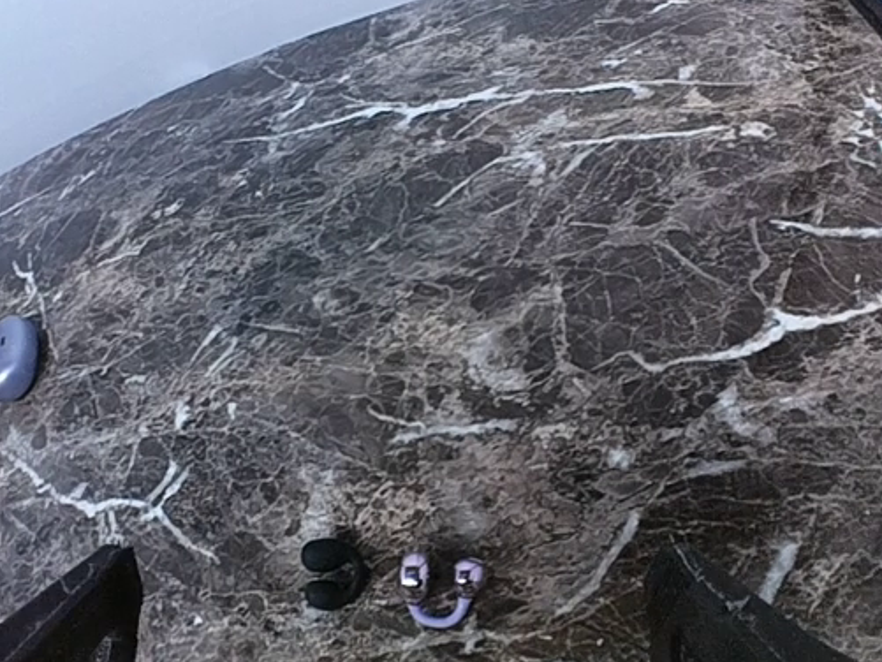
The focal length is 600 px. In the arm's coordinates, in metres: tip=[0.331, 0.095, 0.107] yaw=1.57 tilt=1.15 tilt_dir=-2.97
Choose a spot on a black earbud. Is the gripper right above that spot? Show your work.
Black earbud: at (324, 555)
Where the gripper would land: (510, 632)
Offset right in the picture ≈ -0.060 m
Offset up in the picture ≈ 0.031 m
Picture right, in the arm's axes = (cos(yaw), sin(yaw)) = (cos(1.57), sin(1.57)) = (0.001, 1.000)
Picture up, in the arm's axes = (-sin(yaw), cos(yaw)) = (-1.000, 0.001)
Move = offset right * picture right + offset up * picture up = -0.060 * (0.001, 1.000) + 0.031 * (-1.000, 0.001) = (-0.031, -0.060) m
Target = tip + move = (0.331, 0.095) + (-0.031, -0.060) = (0.300, 0.035) m
Length of the move = sqrt((-0.031)^2 + (-0.060)^2) = 0.068 m
Lined up (within 0.02 m)? 0.068 >= 0.02, so no
